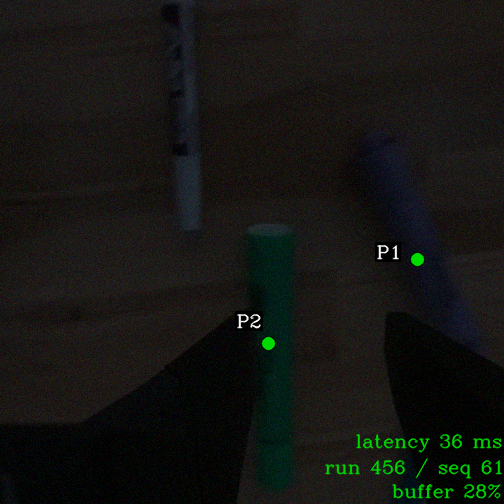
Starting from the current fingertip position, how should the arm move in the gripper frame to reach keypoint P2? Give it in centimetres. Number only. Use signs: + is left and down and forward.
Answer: [+1.8, +4.0, +6.3]
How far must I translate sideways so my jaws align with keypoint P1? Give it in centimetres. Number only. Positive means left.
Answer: -4.1
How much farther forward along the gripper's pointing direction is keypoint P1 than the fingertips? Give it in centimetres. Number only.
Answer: 7.0
